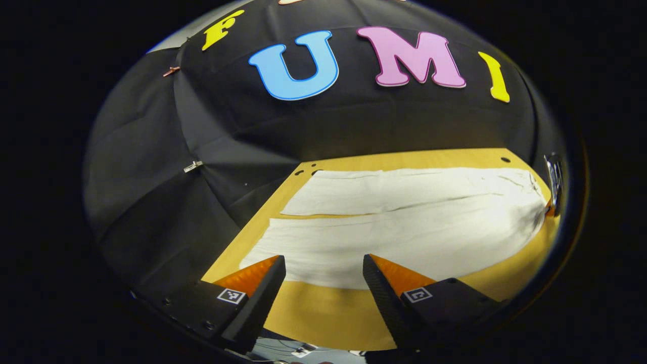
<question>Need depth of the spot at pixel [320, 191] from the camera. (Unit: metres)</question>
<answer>0.533</answer>
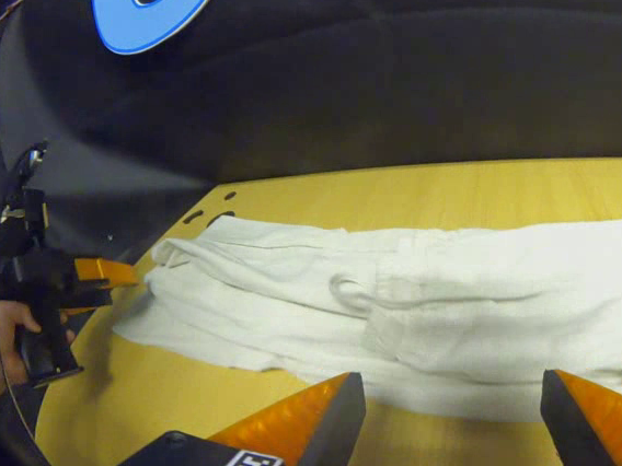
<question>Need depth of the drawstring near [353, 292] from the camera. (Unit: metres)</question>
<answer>0.299</answer>
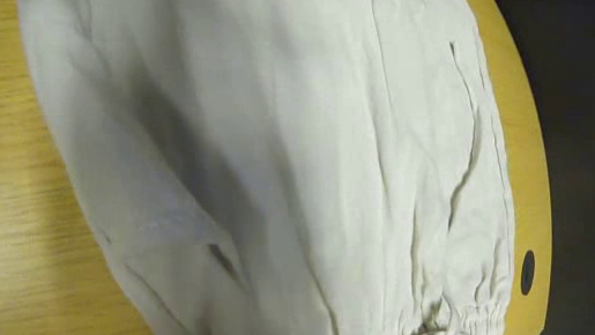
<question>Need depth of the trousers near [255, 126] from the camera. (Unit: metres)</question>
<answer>0.147</answer>
